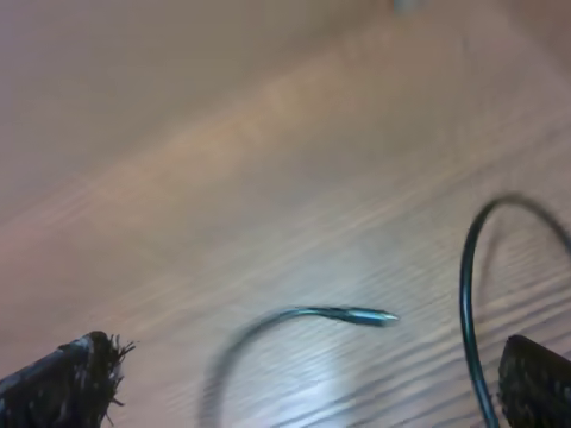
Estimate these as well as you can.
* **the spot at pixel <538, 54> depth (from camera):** 27.2 cm
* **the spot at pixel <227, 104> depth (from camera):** 34.6 cm
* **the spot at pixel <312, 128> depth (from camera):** 31.1 cm
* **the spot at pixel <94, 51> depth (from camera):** 27.7 cm
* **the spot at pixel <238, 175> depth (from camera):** 31.7 cm
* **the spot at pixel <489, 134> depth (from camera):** 26.3 cm
